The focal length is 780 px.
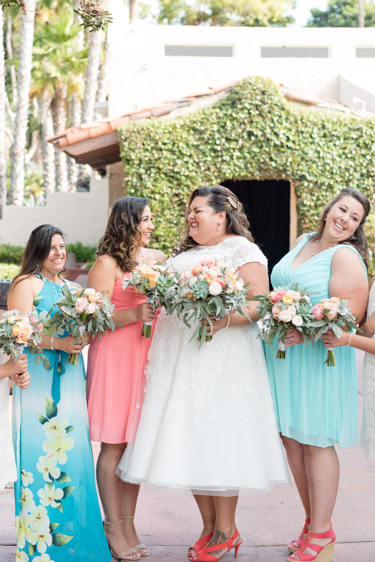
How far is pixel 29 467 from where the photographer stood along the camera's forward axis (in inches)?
154

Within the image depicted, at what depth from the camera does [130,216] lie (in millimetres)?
4070

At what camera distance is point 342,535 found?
4.52m

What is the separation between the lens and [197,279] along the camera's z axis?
374 centimetres

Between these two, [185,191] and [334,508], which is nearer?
[334,508]

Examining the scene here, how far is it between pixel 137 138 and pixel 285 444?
1053cm

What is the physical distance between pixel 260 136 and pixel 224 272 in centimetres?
1072

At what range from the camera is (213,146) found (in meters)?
14.2

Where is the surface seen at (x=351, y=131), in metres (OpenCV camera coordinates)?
(2.98, -2.73, 14.19)

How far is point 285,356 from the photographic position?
4.10 meters

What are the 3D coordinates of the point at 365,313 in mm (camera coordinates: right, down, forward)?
(919, 169, 4038)

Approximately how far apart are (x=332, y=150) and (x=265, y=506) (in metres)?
10.1

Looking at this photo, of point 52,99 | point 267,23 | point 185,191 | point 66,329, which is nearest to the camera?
point 66,329

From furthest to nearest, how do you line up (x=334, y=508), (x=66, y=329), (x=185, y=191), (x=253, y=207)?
(x=253, y=207) > (x=185, y=191) > (x=334, y=508) > (x=66, y=329)

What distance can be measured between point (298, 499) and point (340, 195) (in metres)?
2.15

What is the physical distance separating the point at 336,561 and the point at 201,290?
65.8 inches

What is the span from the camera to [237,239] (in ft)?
13.5

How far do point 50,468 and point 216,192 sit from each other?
1.65 m

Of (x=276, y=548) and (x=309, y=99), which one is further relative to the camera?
(x=309, y=99)

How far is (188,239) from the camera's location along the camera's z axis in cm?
428

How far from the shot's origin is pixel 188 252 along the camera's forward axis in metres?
4.21

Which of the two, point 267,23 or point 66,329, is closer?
point 66,329

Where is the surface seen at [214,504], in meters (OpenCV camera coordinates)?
(0.15, 1.21, 4.23)
